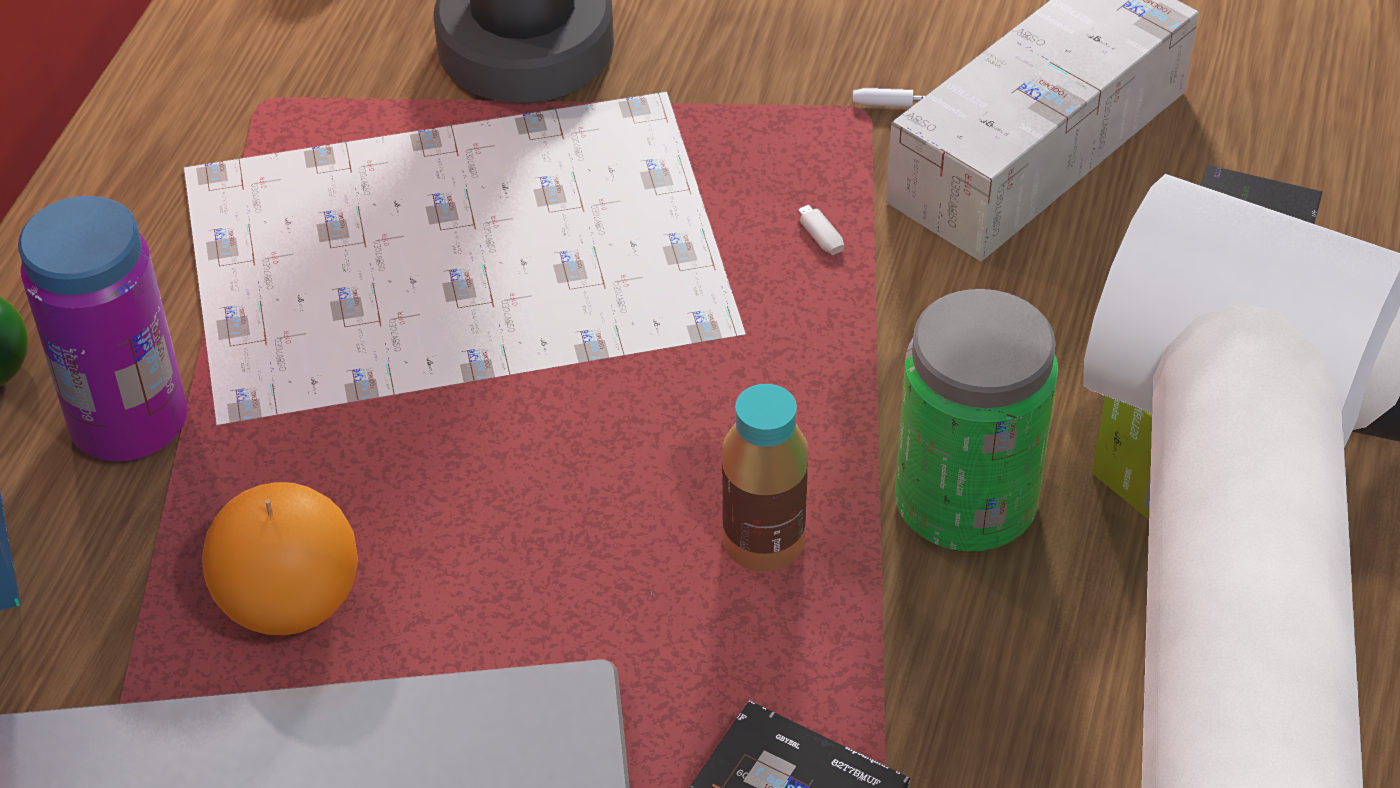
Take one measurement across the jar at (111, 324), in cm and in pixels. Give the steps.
True size ~ 6.4 cm
Opposite edges: (42, 346), (163, 309)
Size in the image = sqrt((163 - 42)**2 + (346 - 309)**2) = 127 px
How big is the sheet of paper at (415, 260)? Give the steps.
True size ~ 29.7 cm
Opposite edges: (200, 296), (705, 212)
Size in the image = sqrt((705 - 200)**2 + (296 - 212)**2) = 512 px
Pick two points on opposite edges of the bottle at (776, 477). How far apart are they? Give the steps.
True size ~ 4.2 cm
Opposite edges: (722, 477), (806, 477)
Size in the image = 806 - 722 = 84 px
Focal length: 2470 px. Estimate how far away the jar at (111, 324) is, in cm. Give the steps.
Distance = focal length * true size / size in the image = 2470 * 6.4 / 127 = 124.5 cm
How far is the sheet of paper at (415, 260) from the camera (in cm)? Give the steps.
Distance = focal length * true size / size in the image = 2470 * 29.7 / 512 = 143.3 cm
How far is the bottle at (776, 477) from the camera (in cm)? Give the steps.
Distance = focal length * true size / size in the image = 2470 * 4.2 / 84 = 123.5 cm
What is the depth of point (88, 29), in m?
1.870
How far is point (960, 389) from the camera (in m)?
1.195
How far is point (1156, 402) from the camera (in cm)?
92.4
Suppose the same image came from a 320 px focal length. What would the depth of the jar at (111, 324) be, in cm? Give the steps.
Distance = focal length * true size / size in the image = 320 * 6.4 / 127 = 16.1 cm
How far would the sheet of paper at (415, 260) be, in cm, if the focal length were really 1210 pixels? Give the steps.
Distance = focal length * true size / size in the image = 1210 * 29.7 / 512 = 70.2 cm
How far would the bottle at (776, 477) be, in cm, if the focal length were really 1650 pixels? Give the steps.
Distance = focal length * true size / size in the image = 1650 * 4.2 / 84 = 82.5 cm
